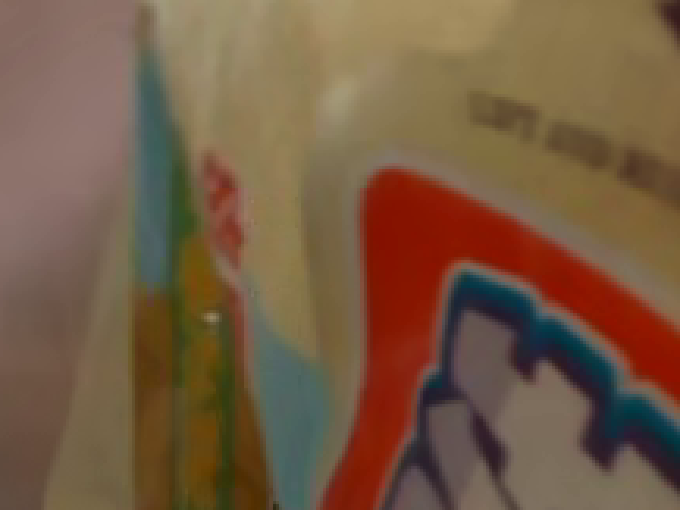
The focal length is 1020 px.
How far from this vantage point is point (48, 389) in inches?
15.03

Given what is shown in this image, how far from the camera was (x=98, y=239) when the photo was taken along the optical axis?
0.393 meters

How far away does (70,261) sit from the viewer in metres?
0.390

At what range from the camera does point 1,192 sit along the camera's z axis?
0.391 m

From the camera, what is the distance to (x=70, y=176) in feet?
1.297
